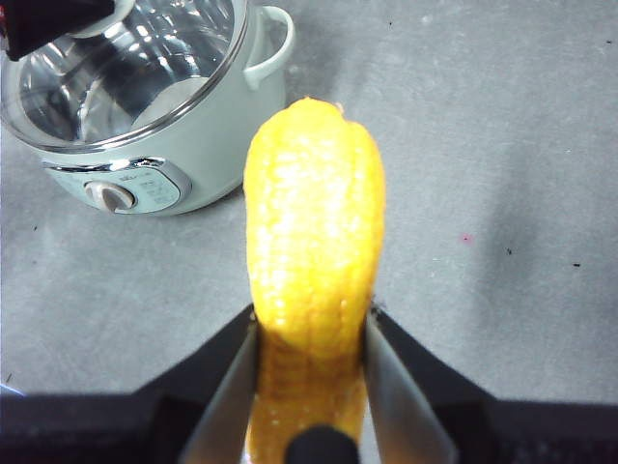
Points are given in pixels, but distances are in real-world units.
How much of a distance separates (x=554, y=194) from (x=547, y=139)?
58 millimetres

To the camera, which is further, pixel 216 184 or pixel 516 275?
pixel 216 184

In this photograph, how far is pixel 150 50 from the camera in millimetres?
477

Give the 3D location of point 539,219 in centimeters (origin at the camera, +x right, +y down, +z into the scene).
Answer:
(19.6, -0.9, 38.6)

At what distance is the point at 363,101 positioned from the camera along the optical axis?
0.468m

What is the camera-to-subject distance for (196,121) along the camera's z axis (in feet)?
1.139

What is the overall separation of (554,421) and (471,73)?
0.462m

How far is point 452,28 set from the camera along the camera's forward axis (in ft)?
1.591

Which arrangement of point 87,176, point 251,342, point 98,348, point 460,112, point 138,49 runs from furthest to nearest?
1. point 138,49
2. point 460,112
3. point 98,348
4. point 87,176
5. point 251,342

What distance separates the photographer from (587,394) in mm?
329

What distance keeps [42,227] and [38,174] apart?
0.073 meters

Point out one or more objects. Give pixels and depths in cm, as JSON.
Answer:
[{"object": "grey table", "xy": [502, 145], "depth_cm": 41.9}]

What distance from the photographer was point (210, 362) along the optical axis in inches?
3.61

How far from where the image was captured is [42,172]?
0.509 m

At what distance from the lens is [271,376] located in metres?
0.115

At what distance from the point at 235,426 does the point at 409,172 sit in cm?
36.0

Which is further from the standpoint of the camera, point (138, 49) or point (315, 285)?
point (138, 49)

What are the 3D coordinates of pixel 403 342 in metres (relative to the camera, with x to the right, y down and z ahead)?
(0.021, 0.027, 0.104)
